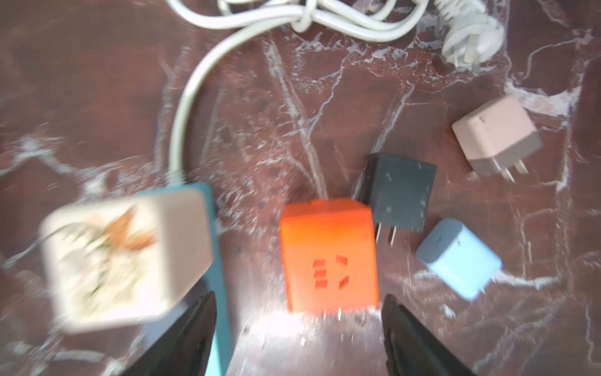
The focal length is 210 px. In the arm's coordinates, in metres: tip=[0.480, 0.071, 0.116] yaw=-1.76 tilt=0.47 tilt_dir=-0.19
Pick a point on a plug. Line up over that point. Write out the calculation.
Plug: at (495, 132)
Where the gripper would land: (296, 271)
Offset right in the picture ~ 0.152 m
Offset up in the picture ~ 0.091 m
Picture right, in the arm's axes = (cos(yaw), sin(yaw)) = (cos(-1.76), sin(-1.76)) = (-0.188, -0.982)
Picture up, in the arm's axes = (-sin(yaw), cos(yaw)) = (0.982, -0.188)
Move = offset right * picture right + offset up * picture up = 0.152 * (-0.188, -0.982) + 0.091 * (0.982, -0.188) = (0.061, -0.166) m
New position = tip + move = (0.480, 0.071) + (0.061, -0.166) = (0.541, -0.095) m
Length of the move = sqrt(0.061**2 + (-0.166)**2) = 0.177 m
Already lined up (within 0.02 m)? 0.177 >= 0.02, so no
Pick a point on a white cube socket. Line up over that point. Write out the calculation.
White cube socket: at (128, 251)
Where the gripper would land: (296, 271)
Offset right in the picture ~ -0.081 m
Offset up in the picture ~ 0.021 m
Picture right, in the arm's axes = (cos(yaw), sin(yaw)) = (cos(-1.76), sin(-1.76)) = (-0.188, -0.982)
Picture up, in the arm's axes = (-sin(yaw), cos(yaw)) = (0.982, -0.188)
Move = offset right * picture right + offset up * picture up = -0.081 * (-0.188, -0.982) + 0.021 * (0.982, -0.188) = (0.036, 0.076) m
New position = tip + move = (0.480, 0.071) + (0.036, 0.076) = (0.516, 0.147) m
Length of the move = sqrt(0.036**2 + 0.076**2) = 0.084 m
Already lined up (within 0.02 m)? 0.084 >= 0.02, so no
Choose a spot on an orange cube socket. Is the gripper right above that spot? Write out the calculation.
Orange cube socket: at (326, 229)
Where the gripper would land: (296, 271)
Offset right in the picture ~ 0.018 m
Offset up in the picture ~ 0.026 m
Picture right, in the arm's axes = (cos(yaw), sin(yaw)) = (cos(-1.76), sin(-1.76)) = (-0.188, -0.982)
Picture up, in the arm's axes = (-sin(yaw), cos(yaw)) = (0.982, -0.188)
Move = offset right * picture right + offset up * picture up = 0.018 * (-0.188, -0.982) + 0.026 * (0.982, -0.188) = (0.022, -0.023) m
New position = tip + move = (0.480, 0.071) + (0.022, -0.023) = (0.502, 0.048) m
Length of the move = sqrt(0.022**2 + (-0.023)**2) = 0.032 m
Lined up (within 0.02 m)? 0.032 >= 0.02, so no
